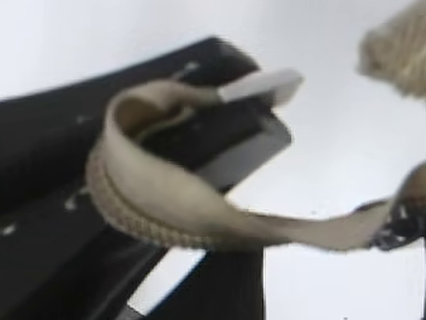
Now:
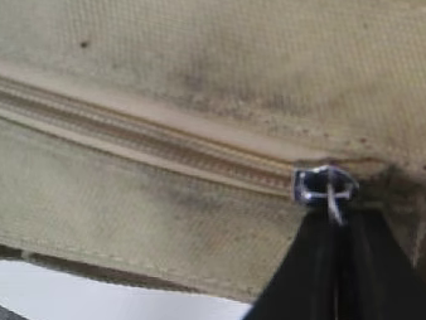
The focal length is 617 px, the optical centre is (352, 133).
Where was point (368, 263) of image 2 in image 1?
on the gripper
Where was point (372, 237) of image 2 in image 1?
on the gripper
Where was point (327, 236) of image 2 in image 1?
on the gripper
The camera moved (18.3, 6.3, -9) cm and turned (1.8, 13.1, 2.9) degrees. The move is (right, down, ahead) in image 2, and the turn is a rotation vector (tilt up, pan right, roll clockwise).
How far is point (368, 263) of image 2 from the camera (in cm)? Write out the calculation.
Same point in image 1: it moves with the camera, so can't triangulate
Depth ≈ 9.6 cm
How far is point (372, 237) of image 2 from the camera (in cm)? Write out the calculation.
Same point in image 1: it moves with the camera, so can't triangulate
Depth ≈ 10.5 cm
